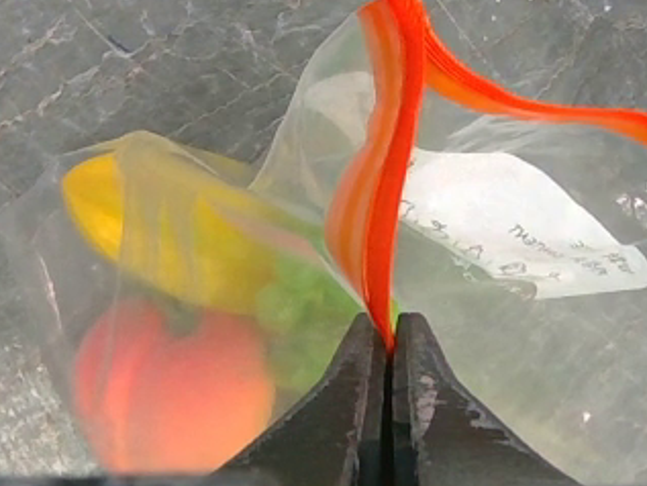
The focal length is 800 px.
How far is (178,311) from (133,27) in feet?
0.432

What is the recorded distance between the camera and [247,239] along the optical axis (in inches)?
14.76

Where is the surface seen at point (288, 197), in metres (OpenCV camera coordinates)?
(-0.016, -0.022, 0.381)

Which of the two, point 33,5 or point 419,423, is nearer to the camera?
point 419,423

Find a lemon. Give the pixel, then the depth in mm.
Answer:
(141, 207), 367 mm

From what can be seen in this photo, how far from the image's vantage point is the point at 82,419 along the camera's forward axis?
1.186 feet

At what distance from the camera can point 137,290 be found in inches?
14.41

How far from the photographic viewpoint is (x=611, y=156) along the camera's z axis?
42.8 centimetres

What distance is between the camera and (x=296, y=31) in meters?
0.390

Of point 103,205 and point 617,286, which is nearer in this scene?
point 103,205

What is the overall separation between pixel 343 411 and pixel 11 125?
1.004 ft

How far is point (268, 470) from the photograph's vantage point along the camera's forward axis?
0.080 metres

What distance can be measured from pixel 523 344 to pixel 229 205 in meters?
0.168

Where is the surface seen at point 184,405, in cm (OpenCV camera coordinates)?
(-6.1, 7.2, 36.6)

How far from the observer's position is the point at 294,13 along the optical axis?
1.281 ft

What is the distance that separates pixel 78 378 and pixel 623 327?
0.280m

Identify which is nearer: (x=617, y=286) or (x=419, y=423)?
(x=419, y=423)

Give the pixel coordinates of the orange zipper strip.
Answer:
[394,121]

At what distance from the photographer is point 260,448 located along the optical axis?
88 millimetres
